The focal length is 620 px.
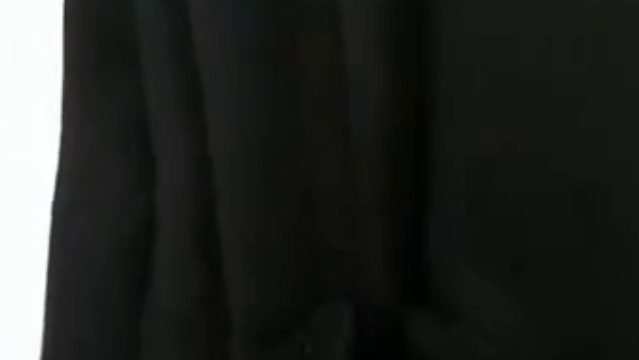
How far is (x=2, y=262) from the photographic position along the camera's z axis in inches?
5.69

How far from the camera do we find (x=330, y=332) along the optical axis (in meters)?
0.089

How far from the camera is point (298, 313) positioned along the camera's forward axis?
0.376 feet

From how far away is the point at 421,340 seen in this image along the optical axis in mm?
88

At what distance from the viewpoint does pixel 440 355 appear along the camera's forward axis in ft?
0.267
